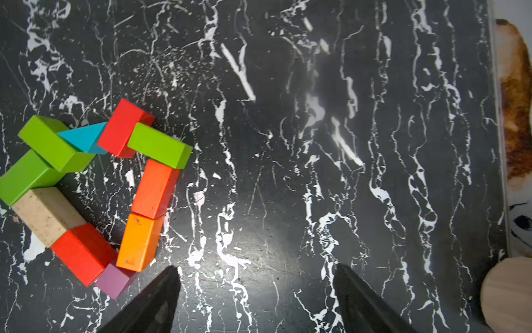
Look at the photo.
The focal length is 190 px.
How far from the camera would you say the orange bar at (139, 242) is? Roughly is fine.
The distance between the lens and the orange bar at (139, 242) is 22 centimetres.
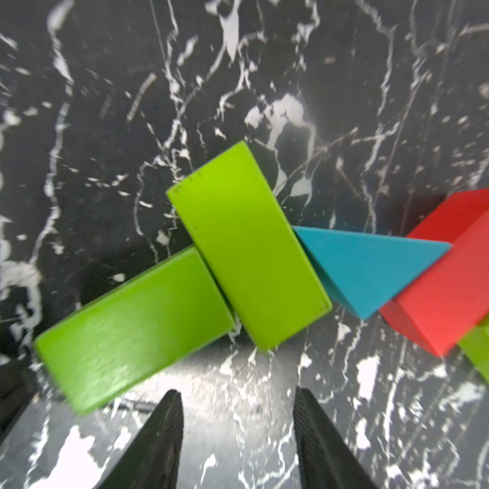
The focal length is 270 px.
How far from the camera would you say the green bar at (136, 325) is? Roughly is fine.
The distance between the lens and the green bar at (136, 325) is 9 centimetres.
